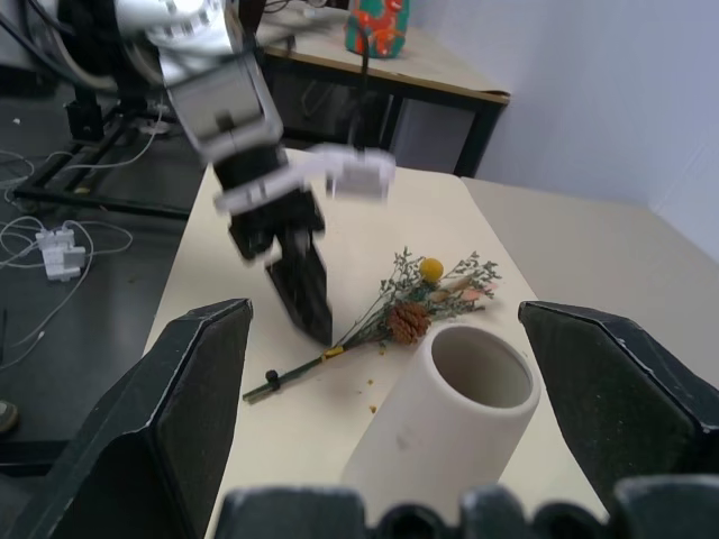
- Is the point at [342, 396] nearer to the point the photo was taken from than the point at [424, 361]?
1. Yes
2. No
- 2
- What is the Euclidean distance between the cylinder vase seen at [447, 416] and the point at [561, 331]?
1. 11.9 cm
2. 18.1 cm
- 1
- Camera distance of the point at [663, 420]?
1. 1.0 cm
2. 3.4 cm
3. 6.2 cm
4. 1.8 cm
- 3
